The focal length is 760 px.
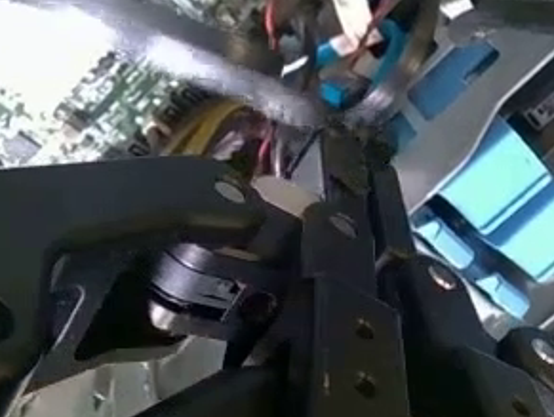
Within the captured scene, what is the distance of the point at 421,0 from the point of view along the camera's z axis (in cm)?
24.5

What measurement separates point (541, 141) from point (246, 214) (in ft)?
0.43

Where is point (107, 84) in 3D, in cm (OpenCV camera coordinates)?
(-6.9, -5.1, 31.2)

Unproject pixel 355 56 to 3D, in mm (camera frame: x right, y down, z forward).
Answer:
(27, -52, 258)

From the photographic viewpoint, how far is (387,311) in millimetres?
96

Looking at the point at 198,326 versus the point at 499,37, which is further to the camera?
the point at 499,37

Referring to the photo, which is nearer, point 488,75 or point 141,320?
point 141,320

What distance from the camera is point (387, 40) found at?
0.832 ft

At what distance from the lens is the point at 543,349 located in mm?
113

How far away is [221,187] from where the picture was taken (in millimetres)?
113

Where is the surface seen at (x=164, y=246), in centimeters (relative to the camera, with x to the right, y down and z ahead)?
(-1.5, 0.5, 10.3)

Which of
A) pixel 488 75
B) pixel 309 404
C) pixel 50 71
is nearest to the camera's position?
pixel 309 404

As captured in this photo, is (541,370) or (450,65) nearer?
(541,370)

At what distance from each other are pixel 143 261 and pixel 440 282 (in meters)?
0.05

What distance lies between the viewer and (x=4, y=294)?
0.07m

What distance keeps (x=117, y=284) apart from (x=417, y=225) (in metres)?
0.12

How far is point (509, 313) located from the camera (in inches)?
9.20

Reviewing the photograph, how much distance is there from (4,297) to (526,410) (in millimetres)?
60

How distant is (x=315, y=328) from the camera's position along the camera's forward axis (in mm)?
87

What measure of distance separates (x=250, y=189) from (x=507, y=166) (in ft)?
0.37

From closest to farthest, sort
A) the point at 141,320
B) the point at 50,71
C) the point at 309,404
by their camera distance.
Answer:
the point at 309,404
the point at 141,320
the point at 50,71

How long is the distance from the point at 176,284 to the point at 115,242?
1.5 centimetres

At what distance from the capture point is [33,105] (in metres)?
0.31
